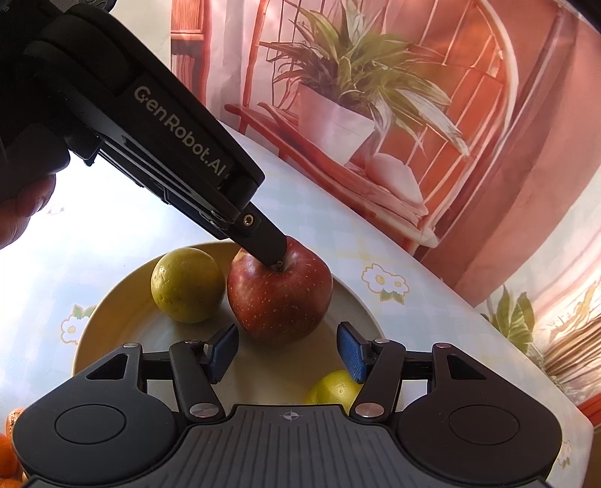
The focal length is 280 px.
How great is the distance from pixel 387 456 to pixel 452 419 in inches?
0.77

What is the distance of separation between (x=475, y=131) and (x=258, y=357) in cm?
30.7

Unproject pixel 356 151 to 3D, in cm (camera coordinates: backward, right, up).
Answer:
(-35.4, 9.3, 15.0)

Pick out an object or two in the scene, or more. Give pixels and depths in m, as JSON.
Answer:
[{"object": "yellow-green citrus fruit", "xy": [186, 285], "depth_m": 0.156}, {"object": "apple", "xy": [280, 291], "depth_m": 0.142}, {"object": "plate", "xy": [112, 326], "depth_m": 0.155}]

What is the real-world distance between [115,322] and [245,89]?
471 mm

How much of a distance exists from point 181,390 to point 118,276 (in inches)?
6.90

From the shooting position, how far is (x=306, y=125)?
0.398 meters

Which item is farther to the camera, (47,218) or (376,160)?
(376,160)

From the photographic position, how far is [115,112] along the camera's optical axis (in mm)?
48

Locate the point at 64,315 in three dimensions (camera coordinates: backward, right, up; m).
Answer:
(-0.166, -0.175, -0.042)

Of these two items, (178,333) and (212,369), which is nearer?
(212,369)

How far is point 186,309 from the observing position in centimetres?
15.8

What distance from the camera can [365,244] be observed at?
10.46 inches

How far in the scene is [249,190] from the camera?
8.1 centimetres

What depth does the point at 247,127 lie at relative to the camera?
50.7cm

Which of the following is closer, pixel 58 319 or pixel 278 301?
pixel 278 301

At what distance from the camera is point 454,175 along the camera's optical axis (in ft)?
0.911

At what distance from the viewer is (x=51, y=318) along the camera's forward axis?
0.161 meters
